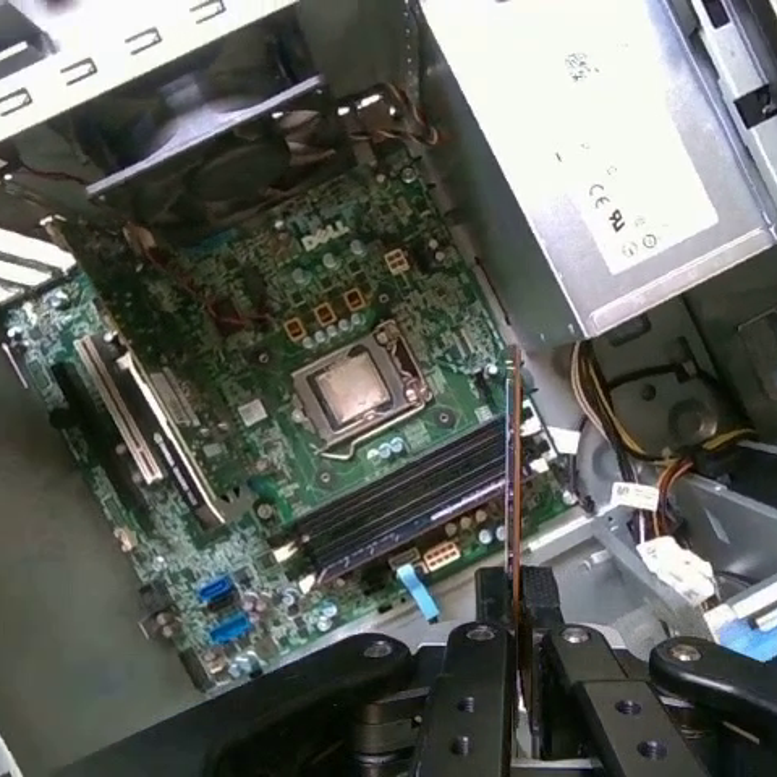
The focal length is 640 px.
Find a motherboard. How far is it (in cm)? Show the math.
Position in the image: (272, 395)
Endpoints: (84, 473), (500, 337)
Size in pixels = √((500 − 84)² + (473 − 337)²) = 438 px
True size ≈ 24.6 cm
Depth = focal length × true size ÷ size in pixels = 640 × 24.6 ÷ 438 = 35.9 cm
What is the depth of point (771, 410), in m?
0.332
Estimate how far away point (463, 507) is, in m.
0.343
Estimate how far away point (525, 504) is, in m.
0.369
